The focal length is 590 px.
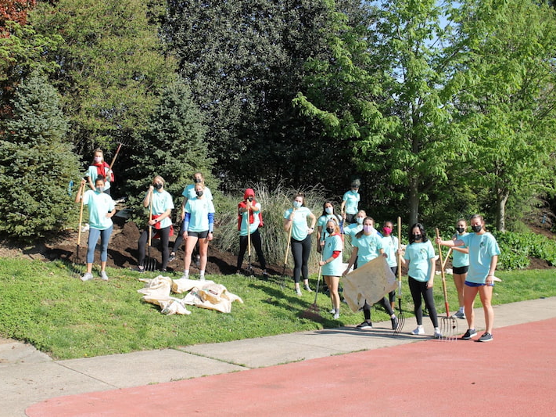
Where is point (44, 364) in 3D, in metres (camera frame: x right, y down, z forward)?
(-2.71, 1.80, 6.84)

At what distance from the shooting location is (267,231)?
45.6 feet

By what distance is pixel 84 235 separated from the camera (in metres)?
12.6

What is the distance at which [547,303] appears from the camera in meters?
13.9

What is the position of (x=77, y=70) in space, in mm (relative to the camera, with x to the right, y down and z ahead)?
(-5358, -3704, 15825)

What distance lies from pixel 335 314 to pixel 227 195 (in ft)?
25.6

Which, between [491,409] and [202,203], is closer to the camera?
[491,409]

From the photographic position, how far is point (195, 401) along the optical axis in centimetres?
562

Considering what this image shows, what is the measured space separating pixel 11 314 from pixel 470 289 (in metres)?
6.63

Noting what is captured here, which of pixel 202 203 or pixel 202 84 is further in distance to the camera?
pixel 202 84

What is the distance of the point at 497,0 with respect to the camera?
669 inches

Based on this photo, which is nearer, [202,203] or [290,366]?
[290,366]

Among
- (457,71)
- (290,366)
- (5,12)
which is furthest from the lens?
(457,71)

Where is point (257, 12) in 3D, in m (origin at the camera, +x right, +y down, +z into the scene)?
(-0.68, -6.56, 19.86)

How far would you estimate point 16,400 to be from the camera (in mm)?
5472

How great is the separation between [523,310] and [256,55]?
452 inches

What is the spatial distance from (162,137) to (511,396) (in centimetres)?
1082

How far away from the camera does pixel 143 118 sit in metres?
16.3

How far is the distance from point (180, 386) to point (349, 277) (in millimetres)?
4305

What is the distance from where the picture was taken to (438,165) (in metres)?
16.4

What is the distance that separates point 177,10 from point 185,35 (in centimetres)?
104

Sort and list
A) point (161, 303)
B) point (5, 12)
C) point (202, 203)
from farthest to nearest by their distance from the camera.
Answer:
1. point (5, 12)
2. point (202, 203)
3. point (161, 303)

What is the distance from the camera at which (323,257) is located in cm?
1028
